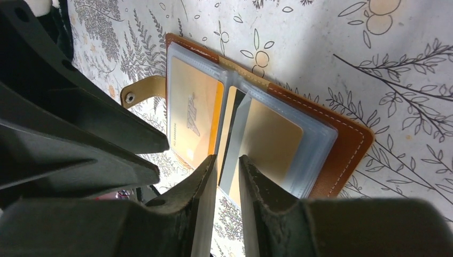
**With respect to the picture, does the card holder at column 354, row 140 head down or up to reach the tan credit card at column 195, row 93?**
up

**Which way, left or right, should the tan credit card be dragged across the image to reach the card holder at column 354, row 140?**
right

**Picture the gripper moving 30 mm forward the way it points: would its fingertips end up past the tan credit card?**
no

